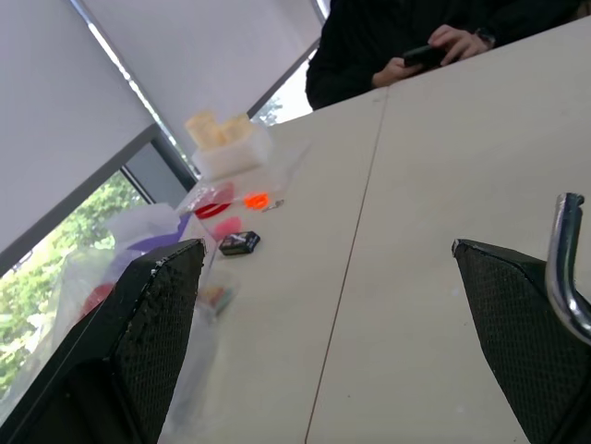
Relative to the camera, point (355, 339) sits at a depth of 264mm.
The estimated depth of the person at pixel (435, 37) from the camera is 769mm.
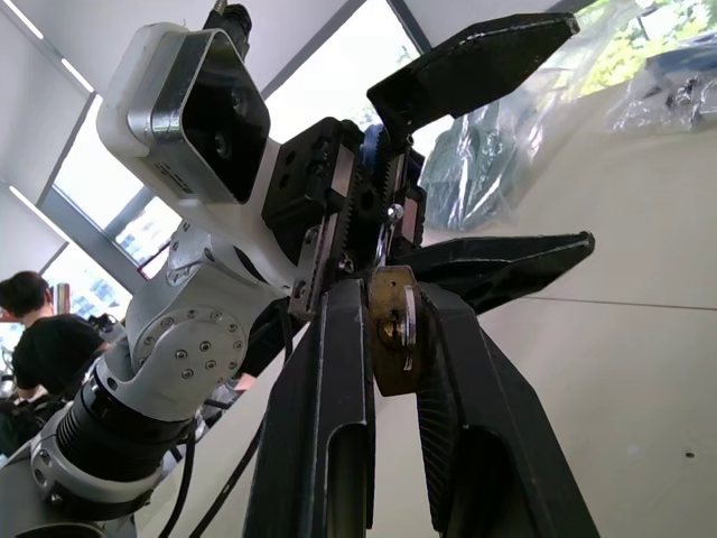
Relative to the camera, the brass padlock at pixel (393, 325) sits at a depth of 86mm.
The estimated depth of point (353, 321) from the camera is 75mm.
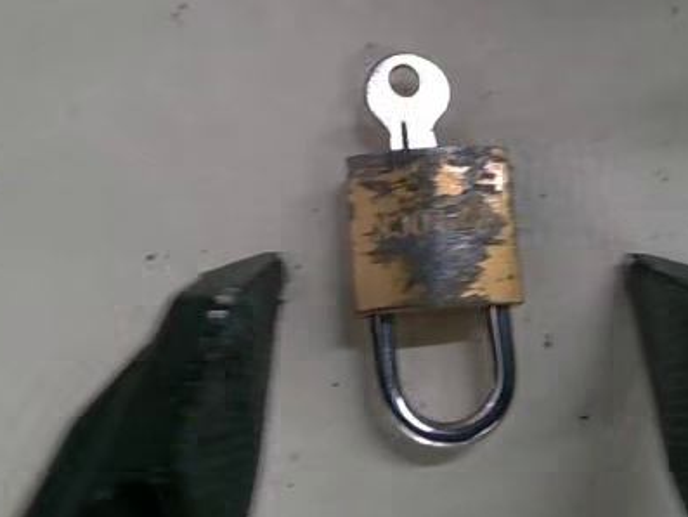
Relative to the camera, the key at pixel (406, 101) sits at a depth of 99mm.
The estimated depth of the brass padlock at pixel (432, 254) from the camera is 91mm.
